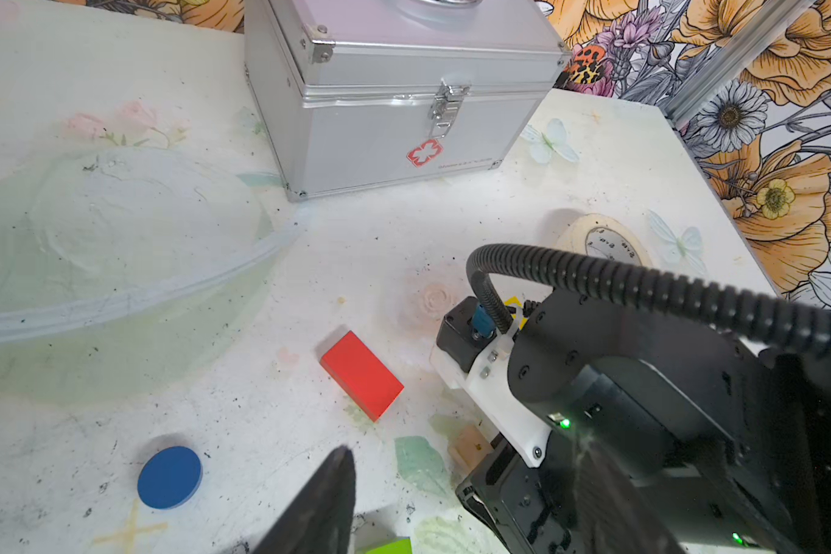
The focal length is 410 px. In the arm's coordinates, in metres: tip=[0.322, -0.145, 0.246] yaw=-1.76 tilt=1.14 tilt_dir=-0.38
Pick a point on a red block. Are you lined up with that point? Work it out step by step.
Red block: pixel (352, 363)
Going straight down, the gripper lands at: (324, 533)
Gap right in the image ≈ -0.002 m
Gap up in the image ≈ 0.099 m
Image right, in the arm's axes = (cos(yaw), sin(yaw)) = (cos(-1.76), sin(-1.76)) = (-0.188, -0.982)
Image up, in the arm's axes = (-sin(yaw), cos(yaw)) = (0.982, -0.188)
Move = gap right × image right + gap up × image up = -0.002 × (-0.188, -0.982) + 0.099 × (0.982, -0.188) = (0.098, -0.017) m
New position = tip + move = (0.322, -0.145) + (0.098, -0.017) = (0.420, -0.162) m
Length of the move = √(0.098² + (-0.017)²) = 0.099 m
Lined up (within 0.02 m)? 0.099 ≥ 0.02, so no
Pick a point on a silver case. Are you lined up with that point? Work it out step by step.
Silver case: pixel (347, 89)
Going straight down, the gripper lands at: (324, 533)
Gap right in the image ≈ -0.049 m (measured parallel to the ground, though from here the point appears right of the landing spot)
Gap up in the image ≈ 0.243 m
Image right, in the arm's axes = (cos(yaw), sin(yaw)) = (cos(-1.76), sin(-1.76)) = (-0.188, -0.982)
Image up, in the arm's axes = (-sin(yaw), cos(yaw)) = (0.982, -0.188)
Move = gap right × image right + gap up × image up = -0.049 × (-0.188, -0.982) + 0.243 × (0.982, -0.188) = (0.248, 0.002) m
New position = tip + move = (0.322, -0.145) + (0.248, 0.002) = (0.570, -0.143) m
Length of the move = √(0.248² + 0.002²) = 0.248 m
Lined up (within 0.02 m)? 0.248 ≥ 0.02, so no
